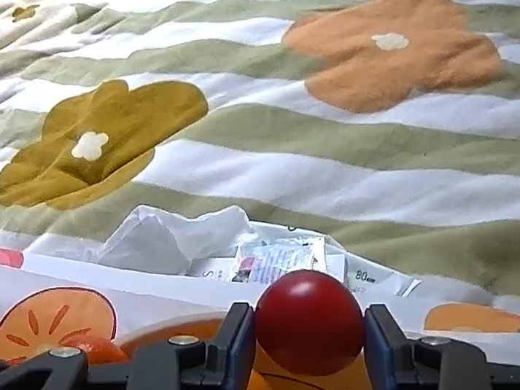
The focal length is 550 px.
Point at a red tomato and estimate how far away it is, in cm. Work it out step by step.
Position in the image: (307, 317)
Opposite edges: (273, 360), (346, 288)
Size in pixels = √((346 - 273)² + (360 - 288)²) = 103 px
Real size ≈ 2.7 cm
Depth = focal length · real size / size in pixels = 550 · 2.7 / 103 = 14.4 cm
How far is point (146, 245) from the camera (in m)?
0.43
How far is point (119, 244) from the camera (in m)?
0.42
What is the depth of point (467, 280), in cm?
45.3
